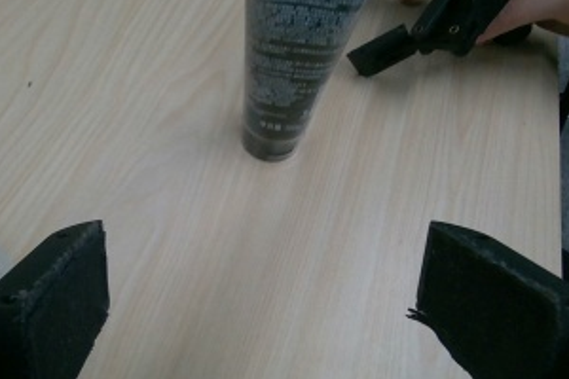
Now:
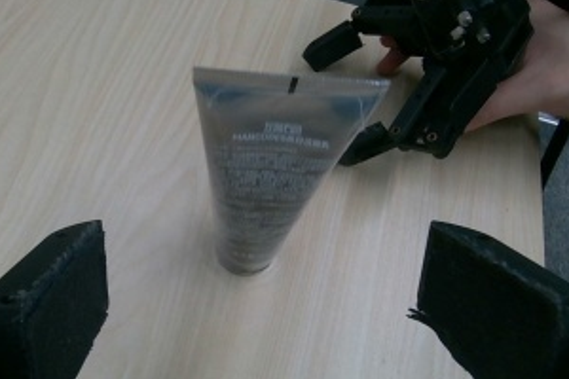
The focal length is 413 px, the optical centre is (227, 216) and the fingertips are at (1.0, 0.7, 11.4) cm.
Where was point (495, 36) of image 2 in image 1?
out of view
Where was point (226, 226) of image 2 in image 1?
[257, 85]
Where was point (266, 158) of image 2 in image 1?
out of view
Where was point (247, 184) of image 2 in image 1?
[282, 23]
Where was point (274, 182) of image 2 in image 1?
[307, 21]
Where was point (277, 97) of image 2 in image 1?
out of view
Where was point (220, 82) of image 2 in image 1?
out of view
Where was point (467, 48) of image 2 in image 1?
out of view
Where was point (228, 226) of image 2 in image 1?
[259, 85]
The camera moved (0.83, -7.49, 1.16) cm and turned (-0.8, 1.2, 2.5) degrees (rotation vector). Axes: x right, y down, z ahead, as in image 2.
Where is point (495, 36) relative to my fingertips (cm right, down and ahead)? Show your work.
In image 1: out of view, so can't triangulate
Depth ≈ 21.9 cm
Right of the camera ≈ 14.4 cm
Down from the camera ≈ -9.6 cm
Offset = (right, down, depth) − fingertips = (14.4, -9.6, 21.9) − (1.0, 0.7, 11.4) = (13.4, -10.3, 10.5) cm
Would the fingertips close on that exact spot? no
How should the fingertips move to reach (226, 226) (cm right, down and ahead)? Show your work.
In image 1: (257, 85)
Lens distortion: small
With the camera's turn undone = (257, 85) rotated by (0.8, -1.2, -2.5) degrees = (243, 78)
Parallax in y = 78 − 226 = -148 px
Pixels from centre = 78 − 216 = -138 px
Depth = (focal length × move down − pixels from centre × move ahead) ÷ parallax = (413 × (-7.49) − (-138) × 1.16) ÷ (-148) = (-3093.37 − (-160.08)) ÷ (-148) = -2933.29 ÷ (-148) = 19.8 cm
Right of the camera = (x − centre x) × depth ÷ focal length = (226 − 227) × 19.8 ÷ 413 = 0.0 cm
Down from the camera = (y − centre y) × depth ÷ focal length = (226 − 216) × 19.8 ÷ 413 = 0.5 cm
Offset = (right, down, depth) − fingertips = (0.0, 0.5, 19.8) − (1.0, 0.7, 11.4) = (-1.0, -0.2, 8.4) cm
Would the fingertips close on that exact spot? no
